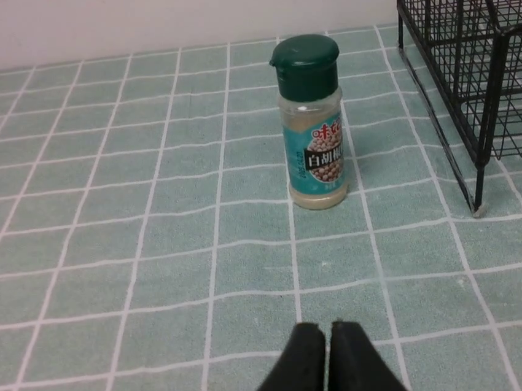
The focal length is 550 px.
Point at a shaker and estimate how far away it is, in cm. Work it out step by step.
Location: (312, 120)
Endpoints: (302, 34), (313, 209)
Size in the image = √((313 − 302)² + (209 − 34)²) = 175 px
True size ≈ 10.6 cm
Depth = focal length × true size / size in the image = 550 × 10.6 / 175 = 33.3 cm
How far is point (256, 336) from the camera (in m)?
0.281
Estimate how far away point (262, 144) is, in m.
0.412
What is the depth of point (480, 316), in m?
0.281
